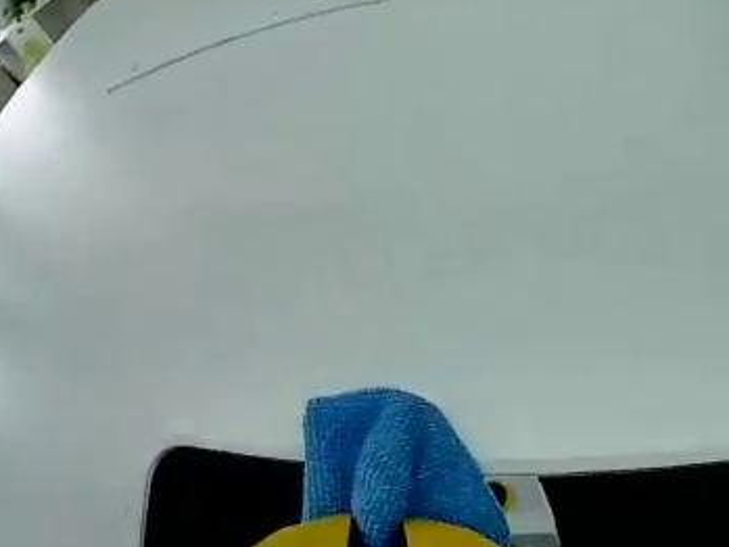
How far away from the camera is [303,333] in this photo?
0.541 feet

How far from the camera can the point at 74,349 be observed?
7.60 inches

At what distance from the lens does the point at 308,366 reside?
0.516ft

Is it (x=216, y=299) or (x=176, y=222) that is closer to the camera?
(x=216, y=299)

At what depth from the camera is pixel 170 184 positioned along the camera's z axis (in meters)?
0.232

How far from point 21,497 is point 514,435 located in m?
0.244

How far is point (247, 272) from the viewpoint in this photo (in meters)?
0.186

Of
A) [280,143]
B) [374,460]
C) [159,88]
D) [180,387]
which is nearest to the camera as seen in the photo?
[374,460]

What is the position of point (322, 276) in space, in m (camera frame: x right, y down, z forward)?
(-0.017, 0.001, 0.175)

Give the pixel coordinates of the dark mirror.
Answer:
[642,535]

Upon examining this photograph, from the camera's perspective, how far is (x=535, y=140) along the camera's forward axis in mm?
185

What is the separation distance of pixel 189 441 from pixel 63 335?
114 millimetres

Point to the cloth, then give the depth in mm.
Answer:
(383, 462), 98 mm

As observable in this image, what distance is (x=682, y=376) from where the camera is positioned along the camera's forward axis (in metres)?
0.121

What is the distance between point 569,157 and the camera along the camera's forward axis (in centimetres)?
17.6

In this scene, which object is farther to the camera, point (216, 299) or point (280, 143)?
point (280, 143)

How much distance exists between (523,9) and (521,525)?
0.958 feet

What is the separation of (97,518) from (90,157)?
0.257 metres

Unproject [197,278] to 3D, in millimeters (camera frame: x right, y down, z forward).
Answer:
(-76, 1, 192)
